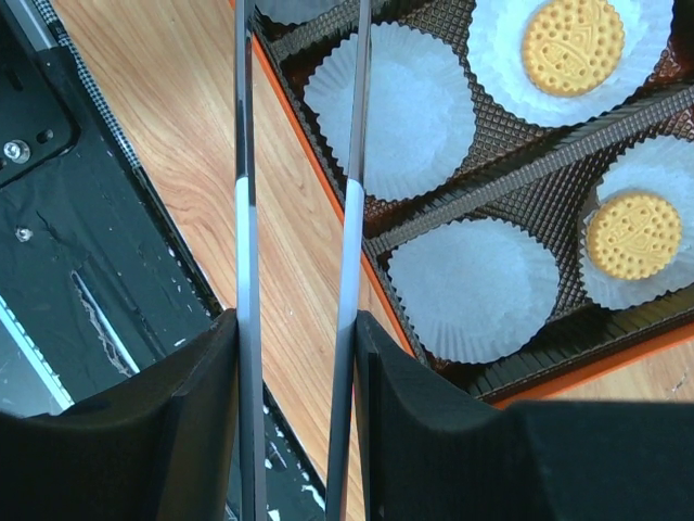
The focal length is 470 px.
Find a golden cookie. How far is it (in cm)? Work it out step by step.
Position in the image: (576, 35)
Edge pixels: (523, 48), (621, 48)
Size in the image = 621 - 523 = 98 px
Actual size ~ 4.8 cm
Distance from the camera = focal length * actual size / size in the image = 470 * 4.8 / 98 = 23.0 cm
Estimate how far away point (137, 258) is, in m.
0.29
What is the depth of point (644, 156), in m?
0.24
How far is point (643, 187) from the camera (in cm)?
25.0
